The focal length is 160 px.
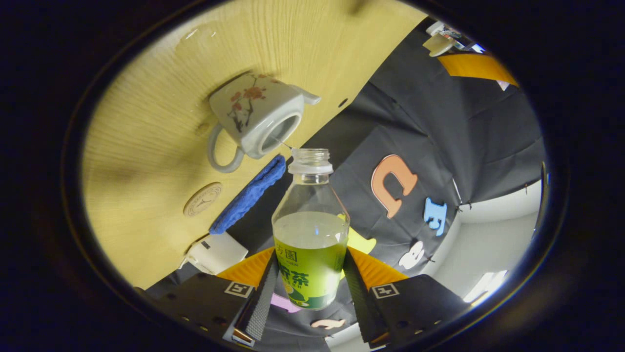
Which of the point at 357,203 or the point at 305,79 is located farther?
the point at 357,203

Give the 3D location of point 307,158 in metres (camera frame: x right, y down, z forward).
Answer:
(-0.005, -0.017, 0.108)

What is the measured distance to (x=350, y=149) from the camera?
0.738 metres

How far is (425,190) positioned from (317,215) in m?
1.083

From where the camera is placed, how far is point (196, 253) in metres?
0.327

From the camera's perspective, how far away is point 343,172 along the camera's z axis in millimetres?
718

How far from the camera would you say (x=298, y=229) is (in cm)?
10.1

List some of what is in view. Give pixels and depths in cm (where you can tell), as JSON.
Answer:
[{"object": "teapot", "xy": [259, 120]}, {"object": "white box", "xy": [215, 253], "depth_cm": 38.5}, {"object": "round coaster", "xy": [201, 199]}, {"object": "water bottle", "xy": [310, 229]}, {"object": "blue cloth", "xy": [248, 195], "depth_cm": 50.0}, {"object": "wooden table", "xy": [146, 205]}]

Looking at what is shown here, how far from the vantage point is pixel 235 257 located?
1.476ft

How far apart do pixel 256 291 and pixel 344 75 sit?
50.6 cm

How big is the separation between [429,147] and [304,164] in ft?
3.901

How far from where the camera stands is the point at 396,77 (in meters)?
0.633

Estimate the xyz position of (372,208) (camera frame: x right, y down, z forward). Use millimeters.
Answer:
(296, 166, 748)

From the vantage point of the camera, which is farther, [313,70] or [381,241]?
[381,241]

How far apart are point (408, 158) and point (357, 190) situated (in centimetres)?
44.9

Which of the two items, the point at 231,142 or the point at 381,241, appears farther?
the point at 381,241

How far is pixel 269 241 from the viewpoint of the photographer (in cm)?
61.1

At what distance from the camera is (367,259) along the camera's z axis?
105mm
